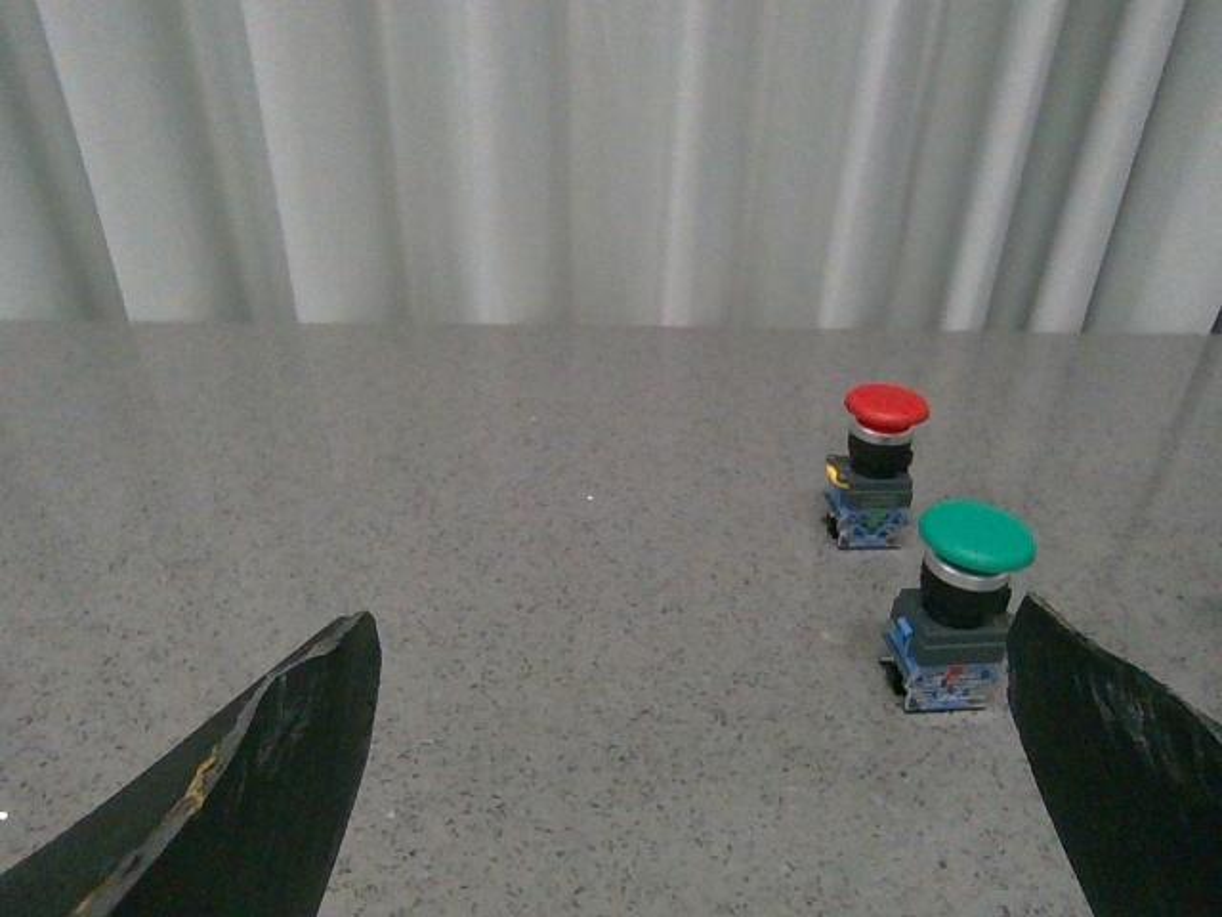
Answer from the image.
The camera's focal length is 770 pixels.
true width of the red-capped button: 0.037 m
estimated depth of the red-capped button: 0.352 m
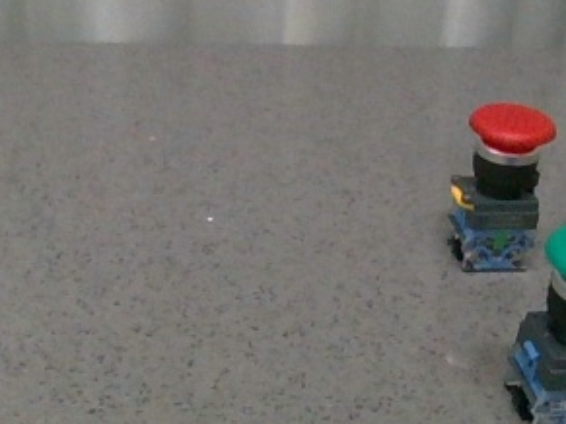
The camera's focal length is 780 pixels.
estimated depth of the red-capped button: 0.352 m
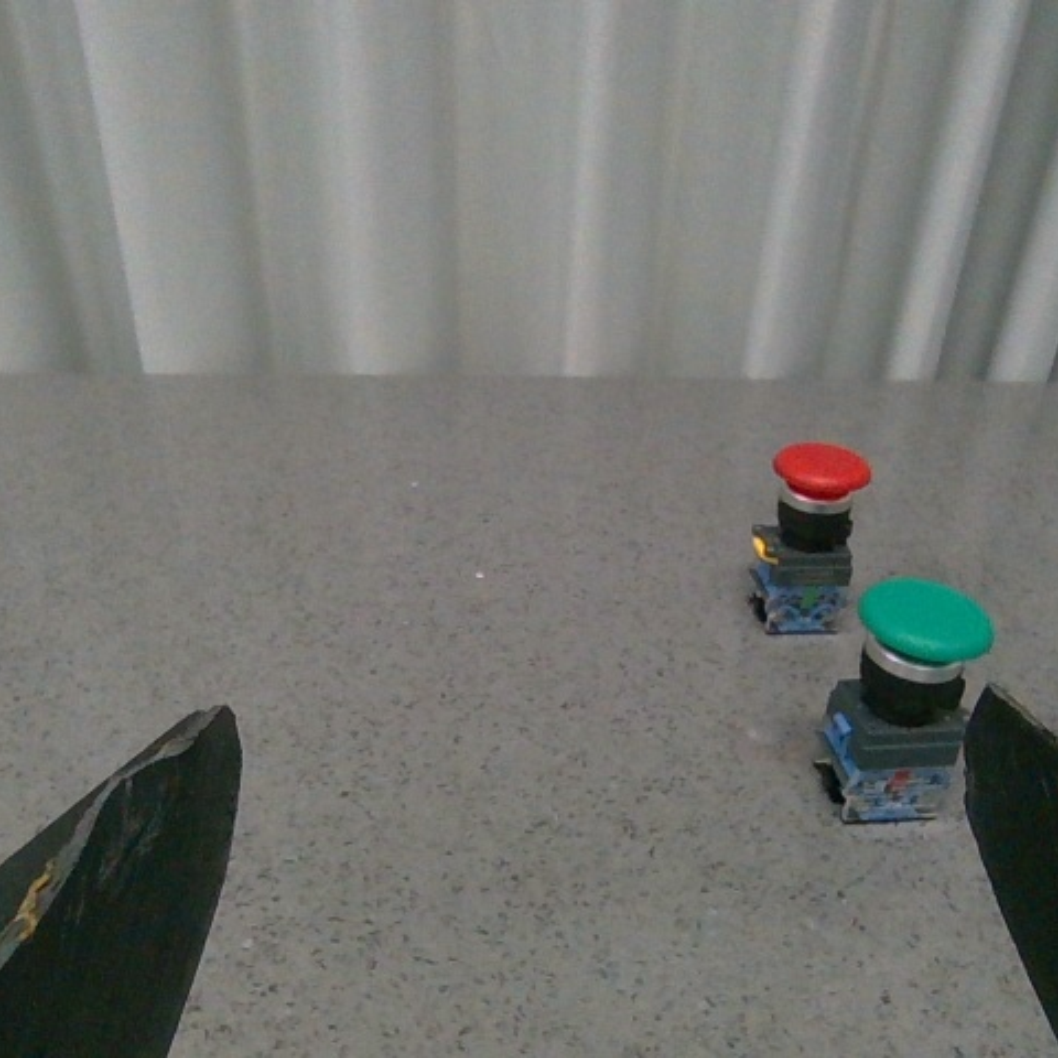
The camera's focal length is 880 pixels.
estimated depth of the red-capped button: 0.351 m
